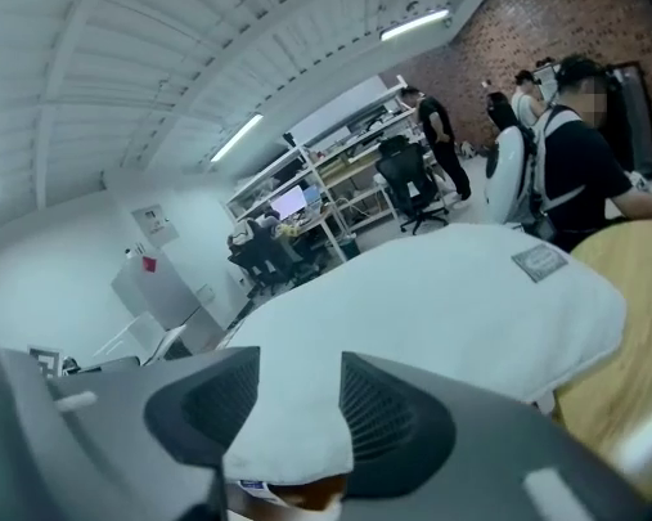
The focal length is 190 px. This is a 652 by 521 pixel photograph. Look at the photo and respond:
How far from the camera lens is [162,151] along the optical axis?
7.060 ft

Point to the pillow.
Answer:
[446,308]

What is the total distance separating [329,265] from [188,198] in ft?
8.91

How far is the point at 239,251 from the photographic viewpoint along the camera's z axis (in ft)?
8.80

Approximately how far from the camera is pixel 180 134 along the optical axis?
7.050 ft

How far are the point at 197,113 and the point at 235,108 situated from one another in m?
0.73

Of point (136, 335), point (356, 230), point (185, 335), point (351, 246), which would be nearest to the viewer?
point (136, 335)

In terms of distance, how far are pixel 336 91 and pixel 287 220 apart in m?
2.69

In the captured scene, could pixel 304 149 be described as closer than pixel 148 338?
No

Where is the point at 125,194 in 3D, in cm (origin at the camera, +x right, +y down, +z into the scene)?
(-260.1, -86.4, 169.2)

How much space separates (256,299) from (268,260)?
1.40m

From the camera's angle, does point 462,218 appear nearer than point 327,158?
Yes

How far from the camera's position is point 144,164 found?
1.96 metres

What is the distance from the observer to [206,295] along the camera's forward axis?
2.42 metres

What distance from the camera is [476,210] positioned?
2.06 meters

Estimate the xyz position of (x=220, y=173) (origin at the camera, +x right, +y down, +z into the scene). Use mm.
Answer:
(-2528, -2147, 4063)

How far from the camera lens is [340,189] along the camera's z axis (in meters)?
4.63

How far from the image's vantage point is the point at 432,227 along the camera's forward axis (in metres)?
2.27
